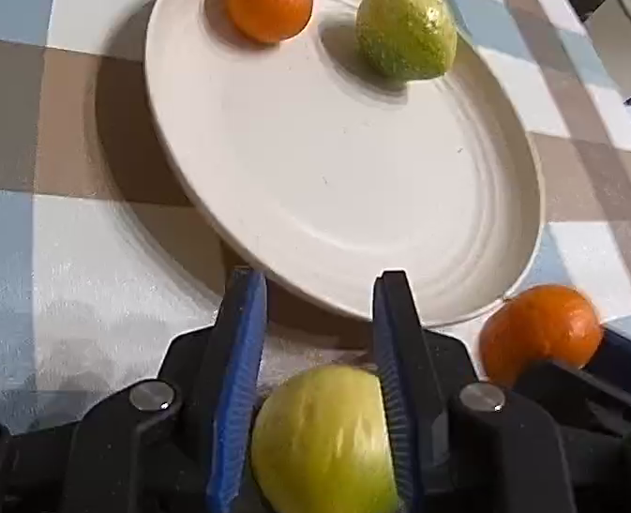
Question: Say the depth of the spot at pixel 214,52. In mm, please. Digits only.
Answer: 229

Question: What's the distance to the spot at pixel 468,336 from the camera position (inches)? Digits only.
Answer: 9.5

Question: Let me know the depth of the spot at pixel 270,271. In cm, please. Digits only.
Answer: 17.7

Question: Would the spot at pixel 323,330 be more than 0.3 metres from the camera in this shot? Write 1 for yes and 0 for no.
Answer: 0

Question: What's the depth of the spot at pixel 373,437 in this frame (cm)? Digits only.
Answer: 15.0

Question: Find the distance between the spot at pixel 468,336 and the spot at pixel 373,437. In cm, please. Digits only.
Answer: 10.6

